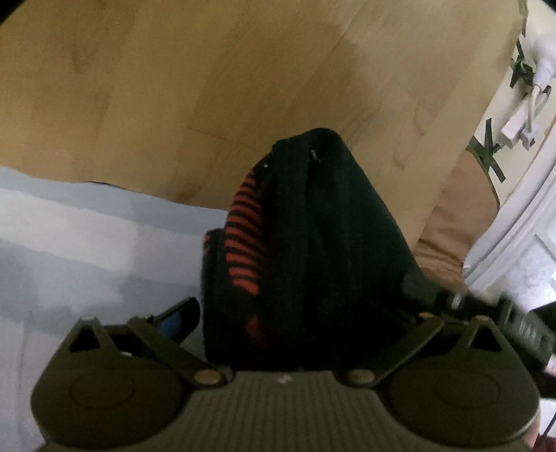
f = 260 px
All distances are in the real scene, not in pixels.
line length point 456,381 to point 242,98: 23.7 cm
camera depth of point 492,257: 49.6 cm
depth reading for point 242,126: 22.2 cm
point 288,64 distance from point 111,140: 17.4 cm
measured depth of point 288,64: 18.9 cm
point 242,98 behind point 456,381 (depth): 15.5 cm
